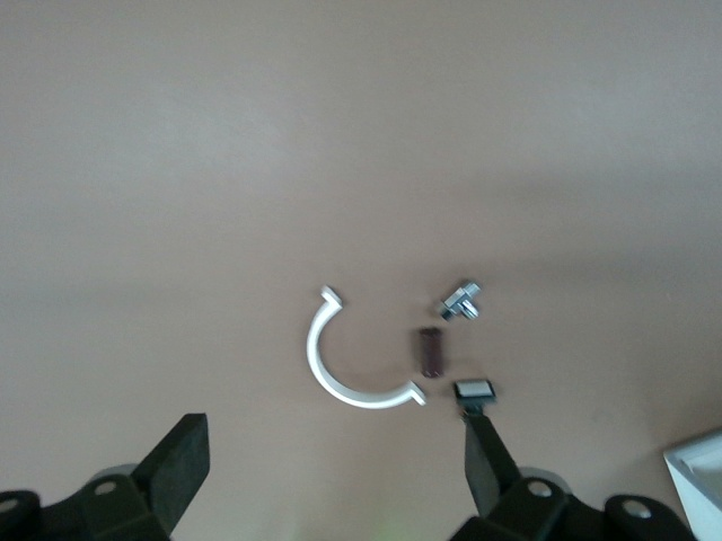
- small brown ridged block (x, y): (429, 349)
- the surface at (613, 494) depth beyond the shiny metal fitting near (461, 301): 0.09 meters
